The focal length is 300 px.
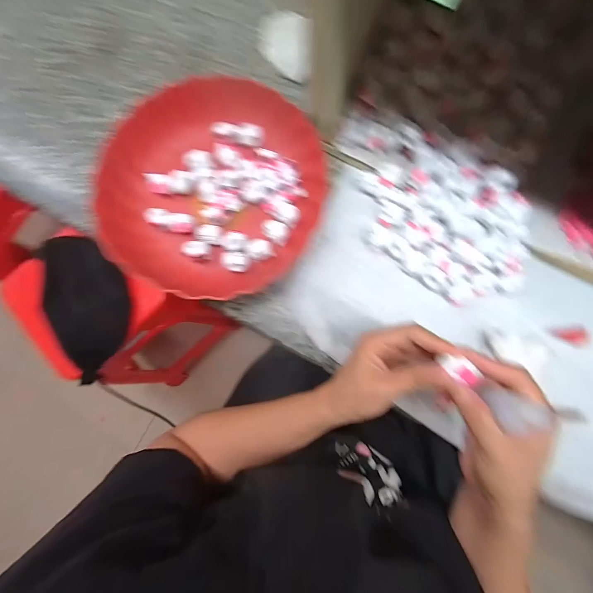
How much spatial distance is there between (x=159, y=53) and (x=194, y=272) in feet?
1.048

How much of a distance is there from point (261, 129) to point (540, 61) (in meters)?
0.299

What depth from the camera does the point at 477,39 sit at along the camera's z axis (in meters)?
0.290

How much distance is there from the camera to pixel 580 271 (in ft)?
0.989

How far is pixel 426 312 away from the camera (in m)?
0.324

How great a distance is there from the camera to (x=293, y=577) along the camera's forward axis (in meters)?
0.190

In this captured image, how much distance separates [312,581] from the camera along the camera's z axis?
0.631 feet

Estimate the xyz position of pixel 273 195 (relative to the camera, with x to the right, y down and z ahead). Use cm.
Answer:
(-2.5, -11.2, 33.0)

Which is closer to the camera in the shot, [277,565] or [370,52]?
[277,565]

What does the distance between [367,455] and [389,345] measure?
0.170 m

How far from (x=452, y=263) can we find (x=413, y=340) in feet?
0.418

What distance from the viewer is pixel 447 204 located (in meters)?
0.310

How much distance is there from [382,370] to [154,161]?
345mm

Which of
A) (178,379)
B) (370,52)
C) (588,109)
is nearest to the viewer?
(370,52)

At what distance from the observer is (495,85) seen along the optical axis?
298mm

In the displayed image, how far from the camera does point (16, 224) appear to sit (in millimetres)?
757

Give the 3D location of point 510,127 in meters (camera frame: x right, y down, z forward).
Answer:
(0.215, -0.170, 0.297)

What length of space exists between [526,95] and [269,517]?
45.0 cm

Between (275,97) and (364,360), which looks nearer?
(364,360)

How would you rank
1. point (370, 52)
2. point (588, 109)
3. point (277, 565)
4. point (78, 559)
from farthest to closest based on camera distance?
point (588, 109), point (370, 52), point (277, 565), point (78, 559)

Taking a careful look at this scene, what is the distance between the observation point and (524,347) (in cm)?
31.0

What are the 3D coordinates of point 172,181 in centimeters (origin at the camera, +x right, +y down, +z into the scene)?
(-14.6, -13.5, 34.8)
